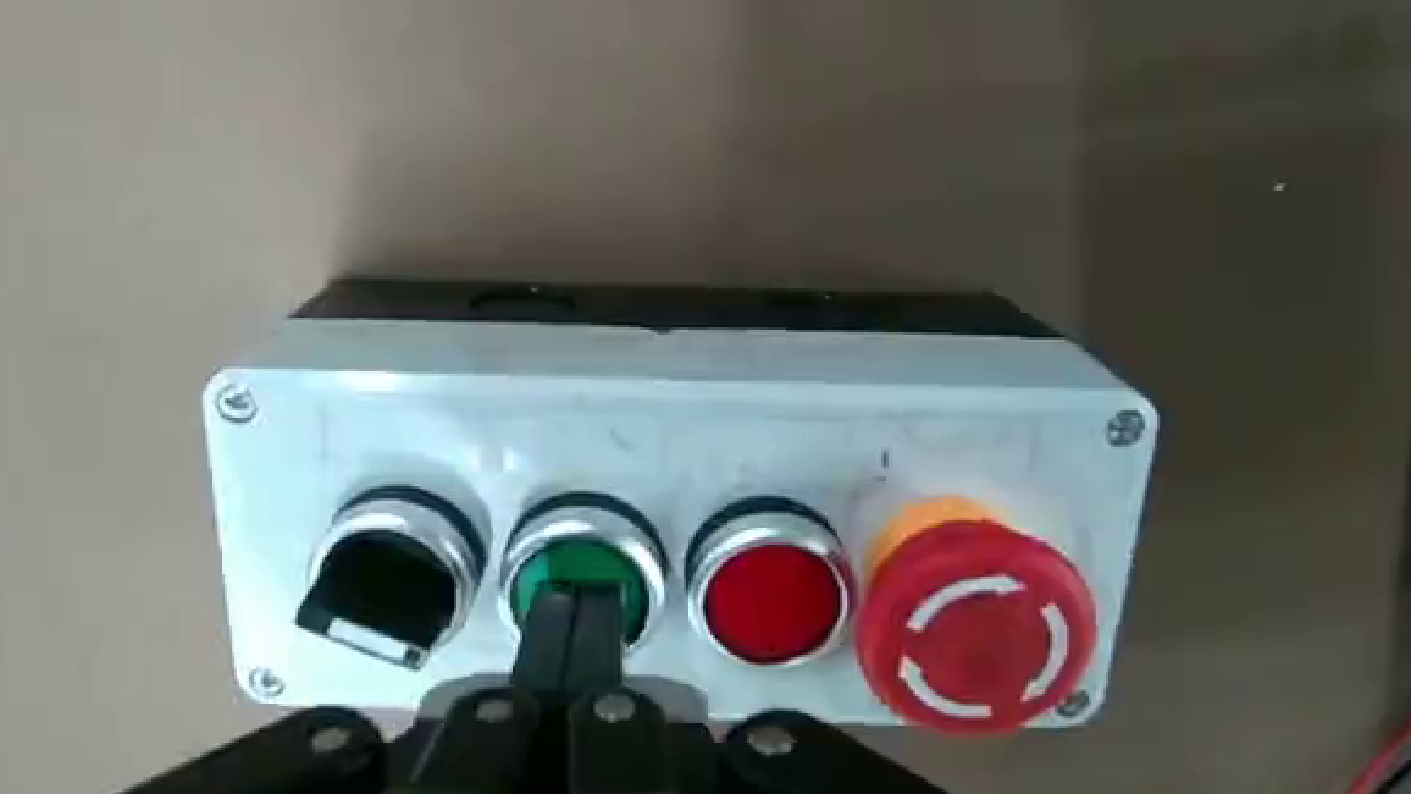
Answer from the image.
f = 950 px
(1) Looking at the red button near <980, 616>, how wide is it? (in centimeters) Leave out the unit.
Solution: 3.8
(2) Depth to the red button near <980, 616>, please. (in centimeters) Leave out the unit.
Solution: 15.1
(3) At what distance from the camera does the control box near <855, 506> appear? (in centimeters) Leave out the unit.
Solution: 16.8
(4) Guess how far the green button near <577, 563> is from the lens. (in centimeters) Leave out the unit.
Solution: 16.2
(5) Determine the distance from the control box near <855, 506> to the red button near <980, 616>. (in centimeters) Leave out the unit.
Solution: 2.7
